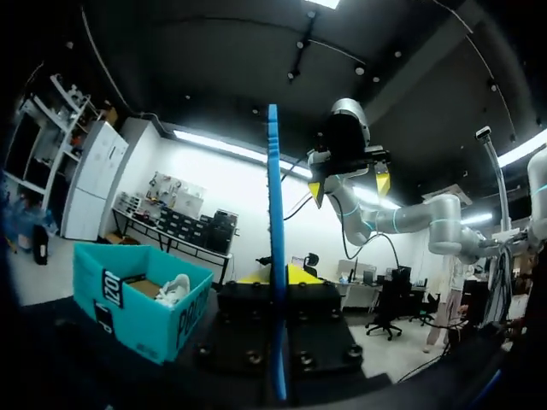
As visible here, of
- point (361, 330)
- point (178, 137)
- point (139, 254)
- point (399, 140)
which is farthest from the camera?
point (178, 137)

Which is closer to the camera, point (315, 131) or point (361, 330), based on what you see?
point (361, 330)

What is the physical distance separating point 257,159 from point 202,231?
159.7cm

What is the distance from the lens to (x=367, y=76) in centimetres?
182.5

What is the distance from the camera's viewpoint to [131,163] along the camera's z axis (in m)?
2.478

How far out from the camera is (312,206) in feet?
10.885

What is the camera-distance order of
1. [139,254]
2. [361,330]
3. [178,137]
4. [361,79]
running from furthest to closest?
[178,137] → [361,330] → [361,79] → [139,254]

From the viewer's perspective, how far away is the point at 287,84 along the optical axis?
240.1cm

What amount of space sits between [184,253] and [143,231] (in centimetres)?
99.2

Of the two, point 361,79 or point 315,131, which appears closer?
point 361,79

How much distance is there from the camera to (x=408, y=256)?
3.451m

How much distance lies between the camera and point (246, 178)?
3.236m

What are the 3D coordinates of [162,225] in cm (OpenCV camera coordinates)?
(-185.1, 40.2, 249.1)

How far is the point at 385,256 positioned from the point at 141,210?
5.167 metres

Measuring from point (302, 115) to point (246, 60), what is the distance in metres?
1.414

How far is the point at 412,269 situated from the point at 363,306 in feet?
5.696

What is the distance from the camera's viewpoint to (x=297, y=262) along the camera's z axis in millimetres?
2903

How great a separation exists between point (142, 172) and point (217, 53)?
2684mm

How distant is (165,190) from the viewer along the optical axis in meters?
2.988

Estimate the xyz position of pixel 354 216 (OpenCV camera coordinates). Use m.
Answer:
(0.268, 0.053, 0.582)

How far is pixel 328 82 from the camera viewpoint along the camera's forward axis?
85.21 inches

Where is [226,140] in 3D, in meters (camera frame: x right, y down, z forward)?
(-0.868, -1.042, 2.888)

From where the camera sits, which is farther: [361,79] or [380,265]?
[380,265]
